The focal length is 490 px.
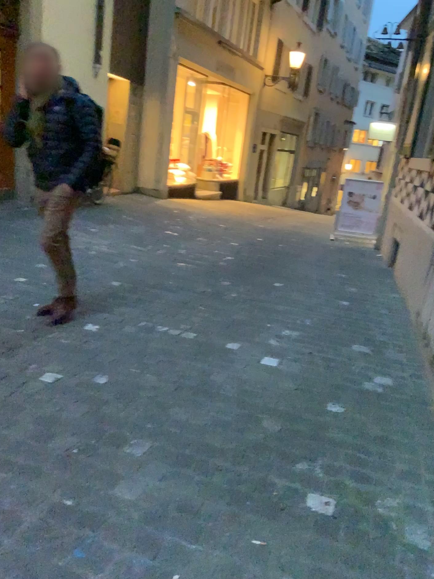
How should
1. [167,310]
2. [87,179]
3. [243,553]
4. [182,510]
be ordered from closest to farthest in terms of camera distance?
[243,553] < [182,510] < [87,179] < [167,310]

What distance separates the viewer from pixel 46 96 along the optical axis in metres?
2.91

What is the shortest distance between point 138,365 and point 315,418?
101cm

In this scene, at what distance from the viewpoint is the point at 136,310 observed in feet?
11.8

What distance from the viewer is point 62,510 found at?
1668 millimetres

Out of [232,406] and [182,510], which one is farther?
[232,406]

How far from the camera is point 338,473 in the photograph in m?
1.99

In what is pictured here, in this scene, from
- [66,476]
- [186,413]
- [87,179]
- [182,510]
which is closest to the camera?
[182,510]

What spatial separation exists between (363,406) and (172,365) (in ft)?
3.48

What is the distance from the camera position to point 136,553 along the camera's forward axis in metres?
1.53

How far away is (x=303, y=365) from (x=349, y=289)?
203 centimetres

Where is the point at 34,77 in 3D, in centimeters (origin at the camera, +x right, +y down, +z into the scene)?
(-108, -125, 287)

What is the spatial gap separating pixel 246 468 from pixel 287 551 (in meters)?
0.41

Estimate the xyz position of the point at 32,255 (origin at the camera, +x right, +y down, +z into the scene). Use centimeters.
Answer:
(-176, -33, 465)

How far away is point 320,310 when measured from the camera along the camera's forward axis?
13.2 feet

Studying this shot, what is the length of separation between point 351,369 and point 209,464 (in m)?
1.33

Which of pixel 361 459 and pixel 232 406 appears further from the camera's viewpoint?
pixel 232 406

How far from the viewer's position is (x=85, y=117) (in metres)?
2.98

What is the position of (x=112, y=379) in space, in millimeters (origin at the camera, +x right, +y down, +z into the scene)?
(-548, 472, 2581)

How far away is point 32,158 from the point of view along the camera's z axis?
3.04 meters

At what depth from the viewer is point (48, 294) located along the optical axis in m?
3.71

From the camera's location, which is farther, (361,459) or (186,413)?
(186,413)

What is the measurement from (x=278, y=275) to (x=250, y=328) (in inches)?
63.0
